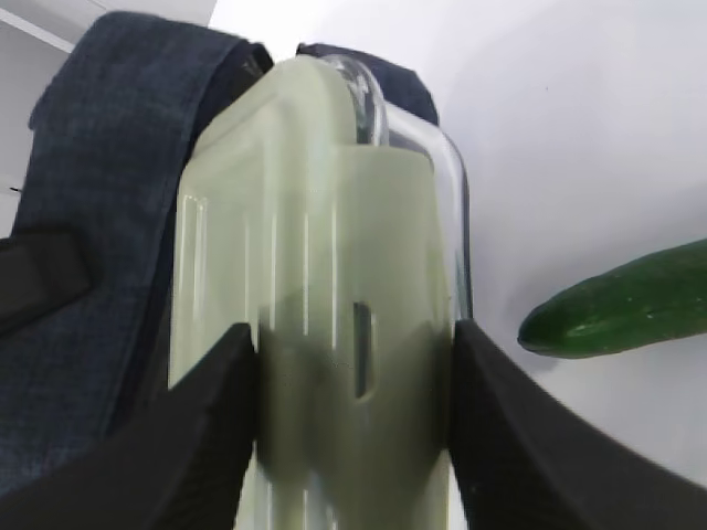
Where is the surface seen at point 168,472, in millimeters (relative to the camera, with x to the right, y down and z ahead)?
(-23, 28, 67)

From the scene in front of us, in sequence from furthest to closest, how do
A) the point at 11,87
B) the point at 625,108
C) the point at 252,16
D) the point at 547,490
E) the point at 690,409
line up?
the point at 11,87 → the point at 252,16 → the point at 625,108 → the point at 690,409 → the point at 547,490

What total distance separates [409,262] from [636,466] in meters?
0.046

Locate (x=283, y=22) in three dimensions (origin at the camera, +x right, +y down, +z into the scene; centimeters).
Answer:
(-8.0, -24.5, 60.1)

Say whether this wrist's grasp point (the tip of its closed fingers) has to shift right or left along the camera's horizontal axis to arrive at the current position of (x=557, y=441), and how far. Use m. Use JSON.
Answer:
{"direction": "right", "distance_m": 0.029}

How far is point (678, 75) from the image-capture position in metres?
0.305

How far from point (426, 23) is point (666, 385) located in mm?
324

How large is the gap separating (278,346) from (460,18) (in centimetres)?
39.1

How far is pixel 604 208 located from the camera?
0.311 meters

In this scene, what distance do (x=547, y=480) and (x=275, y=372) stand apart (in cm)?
5.5

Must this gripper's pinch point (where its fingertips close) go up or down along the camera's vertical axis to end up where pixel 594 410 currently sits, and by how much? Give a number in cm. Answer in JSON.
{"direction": "down", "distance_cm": 6.1}

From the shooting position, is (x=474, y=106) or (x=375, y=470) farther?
(x=474, y=106)

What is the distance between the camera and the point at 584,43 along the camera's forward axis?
349 mm

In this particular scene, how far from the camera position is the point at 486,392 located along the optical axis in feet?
0.292

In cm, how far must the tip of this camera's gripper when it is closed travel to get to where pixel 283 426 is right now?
2.4

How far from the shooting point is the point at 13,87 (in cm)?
118.2

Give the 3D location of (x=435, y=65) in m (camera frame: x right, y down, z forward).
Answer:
(0.063, -0.142, 0.430)

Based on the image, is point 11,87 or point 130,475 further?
point 11,87

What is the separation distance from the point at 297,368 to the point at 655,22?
0.328m

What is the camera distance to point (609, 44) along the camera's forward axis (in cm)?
33.7

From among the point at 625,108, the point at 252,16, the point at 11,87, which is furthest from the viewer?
the point at 11,87

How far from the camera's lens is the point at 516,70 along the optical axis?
0.378 m

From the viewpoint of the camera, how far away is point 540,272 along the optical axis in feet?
1.070

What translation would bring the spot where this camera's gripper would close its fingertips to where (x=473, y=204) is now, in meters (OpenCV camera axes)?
(0.082, -0.053, 0.249)

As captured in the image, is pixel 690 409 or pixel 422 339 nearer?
pixel 422 339

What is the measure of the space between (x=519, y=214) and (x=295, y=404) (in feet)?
0.903

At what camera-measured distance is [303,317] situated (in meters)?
0.098
